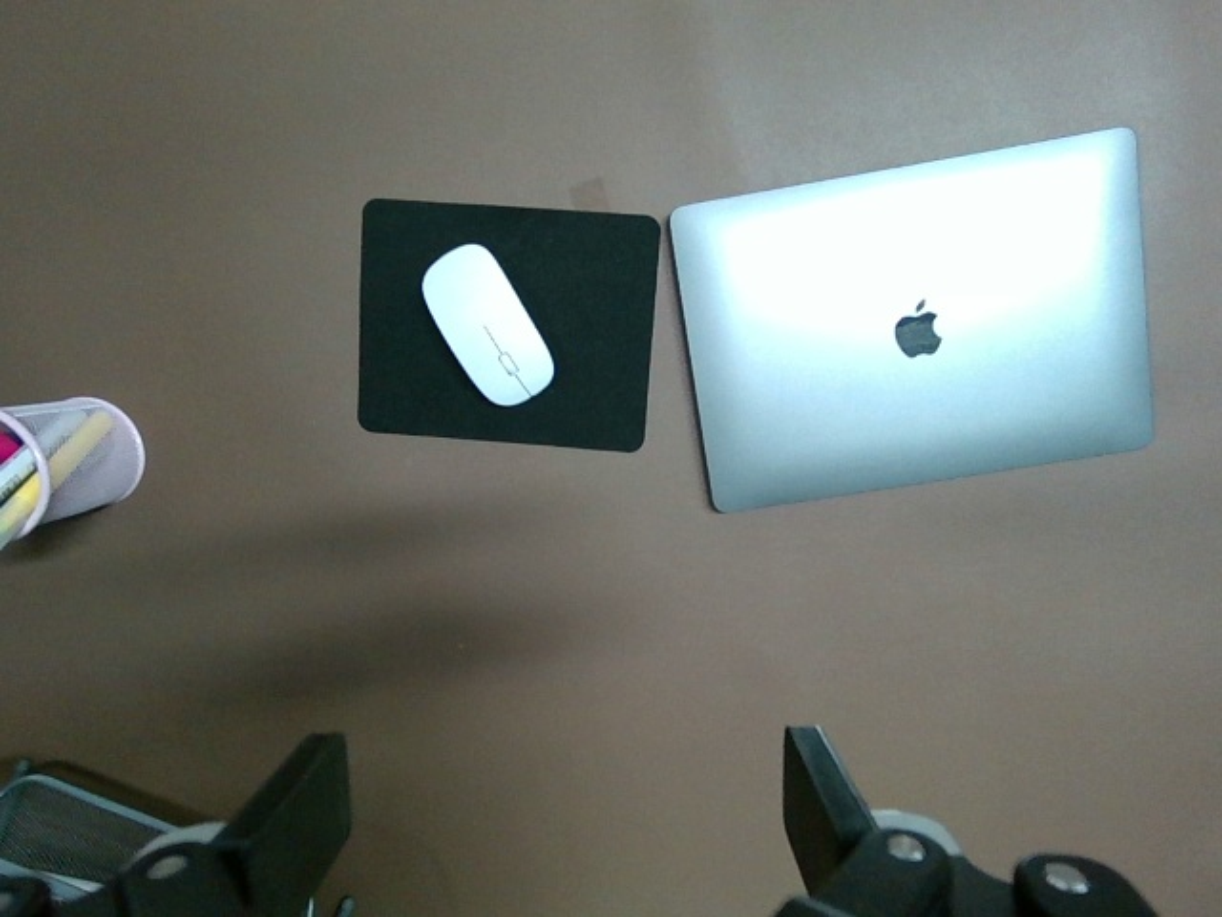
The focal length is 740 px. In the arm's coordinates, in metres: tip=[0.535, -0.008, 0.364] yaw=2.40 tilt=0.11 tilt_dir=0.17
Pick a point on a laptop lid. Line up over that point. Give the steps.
Laptop lid: pixel (936, 319)
Where the gripper would land: (637, 464)
Offset right in the image ≈ 0.202 m
Offset up in the image ≈ 0.098 m
Image right, in the arm's axes = (cos(yaw), sin(yaw)) = (cos(2.40), sin(2.40)) = (-0.737, 0.675)
Image up, in the arm's axes = (-sin(yaw), cos(yaw)) = (-0.675, -0.737)
Move = offset right * image right + offset up * image up = 0.202 * (-0.737, 0.675) + 0.098 * (-0.675, -0.737) = (-0.215, 0.064) m
New position = tip + move = (0.535, -0.008) + (-0.215, 0.064) = (0.320, 0.056) m
Length of the move = sqrt((-0.215)^2 + 0.064^2) = 0.224 m
Lined up already (within 0.02 m)? 0.224 >= 0.02, so no
